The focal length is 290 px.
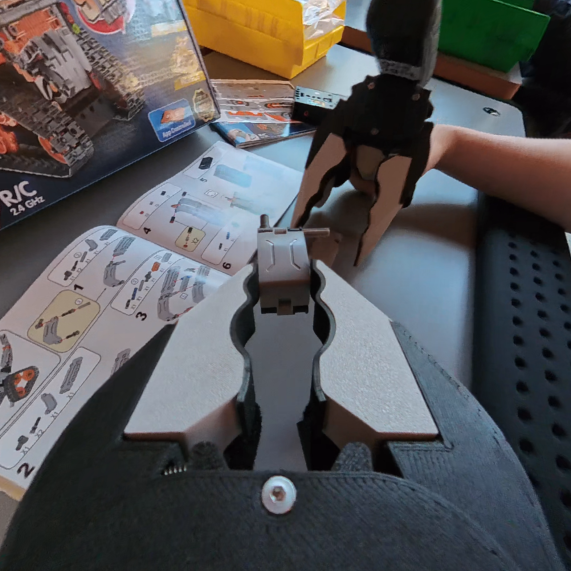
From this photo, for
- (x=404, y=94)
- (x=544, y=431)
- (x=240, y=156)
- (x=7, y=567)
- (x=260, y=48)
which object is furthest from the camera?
(x=260, y=48)

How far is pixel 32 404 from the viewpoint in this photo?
0.177 m

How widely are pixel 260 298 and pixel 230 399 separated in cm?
7.1

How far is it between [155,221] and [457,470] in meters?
0.278

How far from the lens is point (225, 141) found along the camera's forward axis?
1.249ft

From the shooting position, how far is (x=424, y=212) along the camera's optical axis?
360 millimetres

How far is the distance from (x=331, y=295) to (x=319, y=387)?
4.2 cm

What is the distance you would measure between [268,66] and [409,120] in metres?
0.383

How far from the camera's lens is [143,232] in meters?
0.265

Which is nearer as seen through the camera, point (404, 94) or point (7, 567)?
point (7, 567)

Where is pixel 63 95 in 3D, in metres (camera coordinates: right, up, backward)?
(-0.173, 0.147, -0.231)

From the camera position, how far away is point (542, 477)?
0.590 feet

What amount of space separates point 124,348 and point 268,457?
0.394 ft

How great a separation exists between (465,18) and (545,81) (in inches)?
15.06

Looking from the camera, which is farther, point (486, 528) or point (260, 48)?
point (260, 48)

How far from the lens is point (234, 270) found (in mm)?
255

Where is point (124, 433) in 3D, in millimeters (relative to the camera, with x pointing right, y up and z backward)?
(-35, -32, -63)

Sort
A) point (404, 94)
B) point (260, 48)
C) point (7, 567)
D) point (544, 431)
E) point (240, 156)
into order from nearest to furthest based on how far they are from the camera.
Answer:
1. point (7, 567)
2. point (544, 431)
3. point (404, 94)
4. point (240, 156)
5. point (260, 48)

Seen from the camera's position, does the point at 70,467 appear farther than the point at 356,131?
No

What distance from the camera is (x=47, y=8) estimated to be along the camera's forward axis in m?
0.217

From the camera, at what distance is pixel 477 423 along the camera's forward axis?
6.4 centimetres

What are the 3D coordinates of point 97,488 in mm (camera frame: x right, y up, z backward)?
(-35, -38, -54)

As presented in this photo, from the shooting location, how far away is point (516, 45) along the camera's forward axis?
657 millimetres
